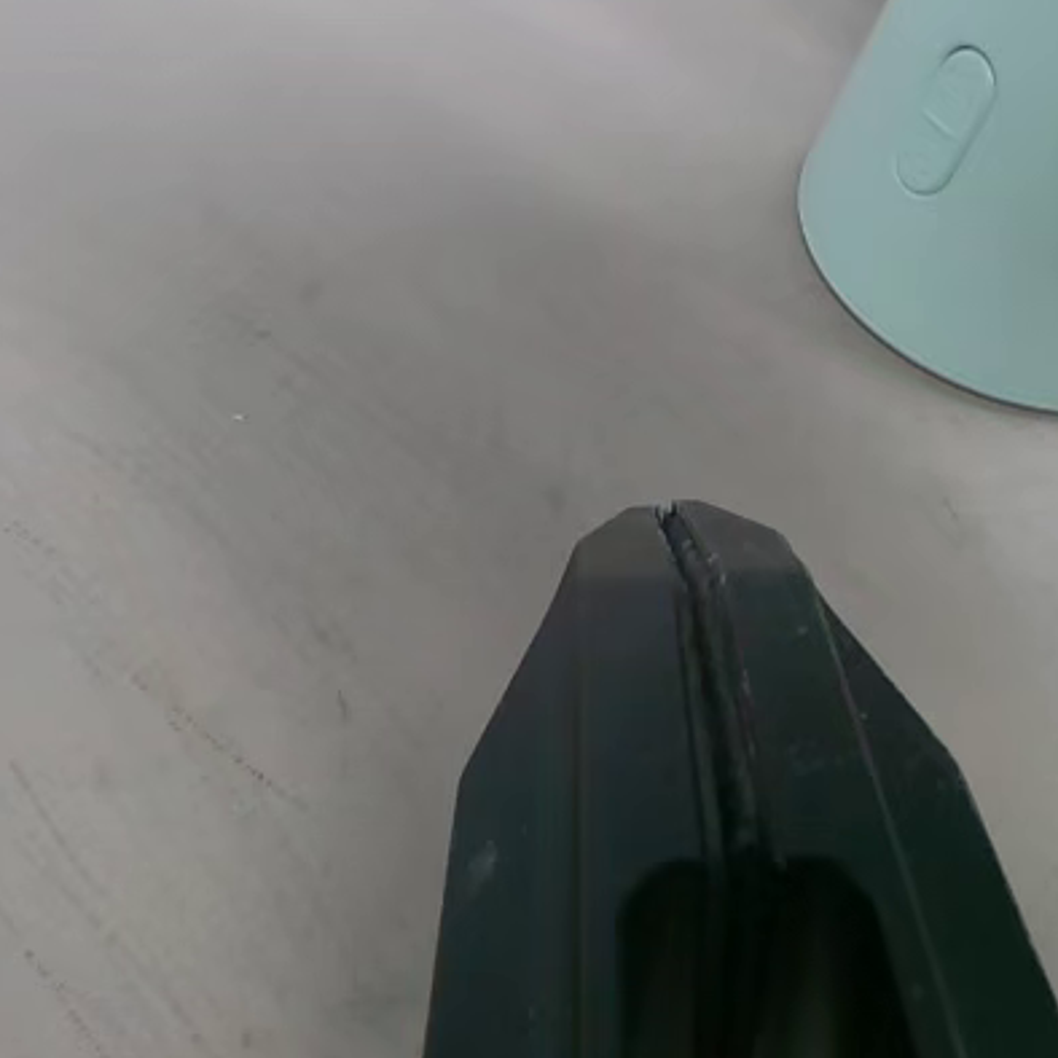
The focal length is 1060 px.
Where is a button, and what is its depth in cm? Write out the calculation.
Pixel: (957, 100)
Opposite edges: (908, 189), (982, 55)
Size in the image = √((982 - 908)² + (189 - 55)²) = 153 px
Actual size ≈ 2.0 cm
Distance from the camera = focal length · actual size / size in the image = 1060 · 2.0 / 153 = 13.9 cm
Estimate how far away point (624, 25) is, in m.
0.208
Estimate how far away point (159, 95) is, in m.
0.180
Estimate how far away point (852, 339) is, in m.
0.164
